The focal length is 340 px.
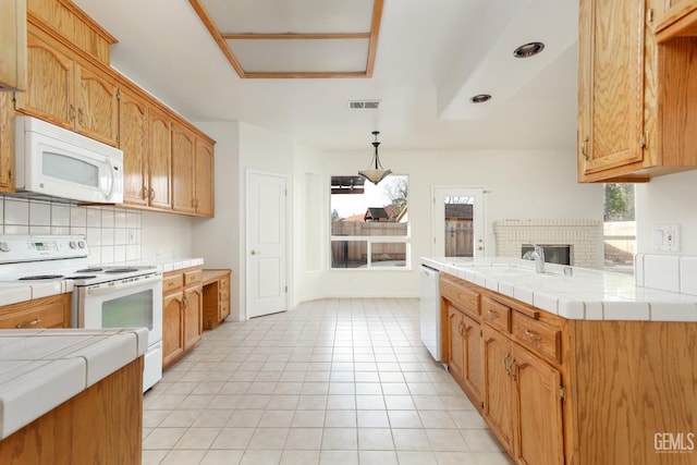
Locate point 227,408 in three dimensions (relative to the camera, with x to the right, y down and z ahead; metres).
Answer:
(-0.79, 1.15, 2.25)

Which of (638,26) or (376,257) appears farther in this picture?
(376,257)

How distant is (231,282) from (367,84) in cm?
292

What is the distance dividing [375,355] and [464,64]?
2.59 meters

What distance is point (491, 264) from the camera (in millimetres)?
2779

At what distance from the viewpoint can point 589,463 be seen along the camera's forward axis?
1.18 metres

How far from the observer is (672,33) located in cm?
113

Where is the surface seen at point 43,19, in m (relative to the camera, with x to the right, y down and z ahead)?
(-1.76, -1.23, 1.99)

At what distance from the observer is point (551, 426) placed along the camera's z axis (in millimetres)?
1286

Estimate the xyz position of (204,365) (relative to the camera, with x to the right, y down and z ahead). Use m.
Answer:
(-1.25, 1.15, 2.99)

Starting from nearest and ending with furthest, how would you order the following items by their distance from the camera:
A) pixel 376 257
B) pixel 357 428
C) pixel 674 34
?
pixel 674 34, pixel 357 428, pixel 376 257

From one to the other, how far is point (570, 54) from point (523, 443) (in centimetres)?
295

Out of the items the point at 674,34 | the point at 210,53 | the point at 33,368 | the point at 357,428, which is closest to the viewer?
the point at 33,368

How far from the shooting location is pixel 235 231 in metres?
4.51

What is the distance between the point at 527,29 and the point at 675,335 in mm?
1695

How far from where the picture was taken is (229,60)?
2873 mm

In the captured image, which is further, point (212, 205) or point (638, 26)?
point (212, 205)

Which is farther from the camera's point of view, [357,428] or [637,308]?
[357,428]

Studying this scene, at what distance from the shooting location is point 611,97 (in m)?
1.38

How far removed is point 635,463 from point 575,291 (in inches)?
23.4

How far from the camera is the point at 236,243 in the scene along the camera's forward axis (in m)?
4.50

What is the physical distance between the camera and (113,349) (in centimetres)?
65

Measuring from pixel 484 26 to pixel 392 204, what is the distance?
4.09 m
